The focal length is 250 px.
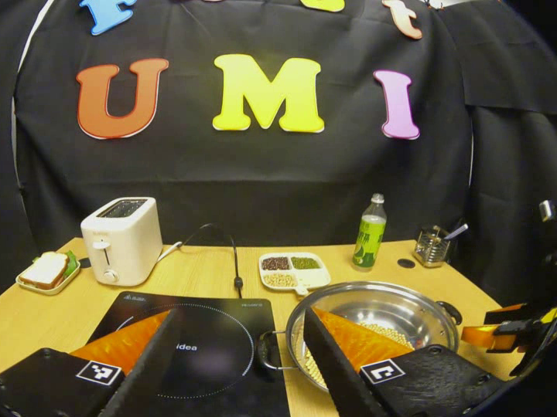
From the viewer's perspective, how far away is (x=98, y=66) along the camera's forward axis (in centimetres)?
51.2

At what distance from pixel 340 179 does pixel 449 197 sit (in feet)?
1.760

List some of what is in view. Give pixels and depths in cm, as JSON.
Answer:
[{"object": "induction cooktop", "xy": [210, 358], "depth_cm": 23.3}]

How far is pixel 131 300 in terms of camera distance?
32.7cm

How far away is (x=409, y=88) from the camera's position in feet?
2.310

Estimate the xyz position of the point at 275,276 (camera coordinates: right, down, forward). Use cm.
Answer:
(-0.5, 16.4, 50.4)

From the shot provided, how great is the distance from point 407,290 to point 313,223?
0.432 m

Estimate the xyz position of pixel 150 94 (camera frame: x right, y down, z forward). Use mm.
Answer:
(-374, -396, 598)

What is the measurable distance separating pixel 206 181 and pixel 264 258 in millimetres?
315

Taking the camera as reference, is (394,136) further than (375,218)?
Yes

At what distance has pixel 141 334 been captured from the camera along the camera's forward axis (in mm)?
98

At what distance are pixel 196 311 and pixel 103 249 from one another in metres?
0.221

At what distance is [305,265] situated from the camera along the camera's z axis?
553 millimetres

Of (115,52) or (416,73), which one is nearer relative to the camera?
(115,52)

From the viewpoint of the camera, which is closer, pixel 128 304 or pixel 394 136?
pixel 128 304

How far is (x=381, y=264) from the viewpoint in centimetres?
59.1

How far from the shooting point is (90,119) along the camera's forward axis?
0.559m

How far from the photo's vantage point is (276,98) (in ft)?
2.249
